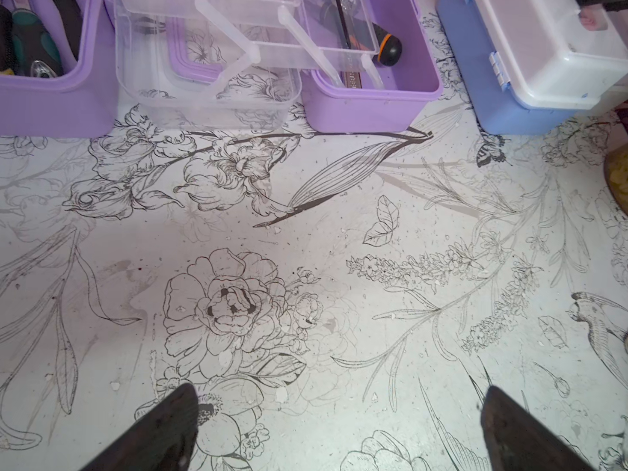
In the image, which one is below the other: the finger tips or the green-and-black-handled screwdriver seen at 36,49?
The finger tips

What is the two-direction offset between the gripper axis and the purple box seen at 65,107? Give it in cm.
22.3 cm left / 7.2 cm up

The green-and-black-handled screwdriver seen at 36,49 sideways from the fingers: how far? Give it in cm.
27.9 cm left

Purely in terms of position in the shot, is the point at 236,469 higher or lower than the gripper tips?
Lower

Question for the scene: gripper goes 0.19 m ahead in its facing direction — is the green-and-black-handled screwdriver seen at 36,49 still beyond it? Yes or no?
Yes

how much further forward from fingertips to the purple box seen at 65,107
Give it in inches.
7.5 in

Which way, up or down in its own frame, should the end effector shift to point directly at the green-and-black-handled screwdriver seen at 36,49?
Up

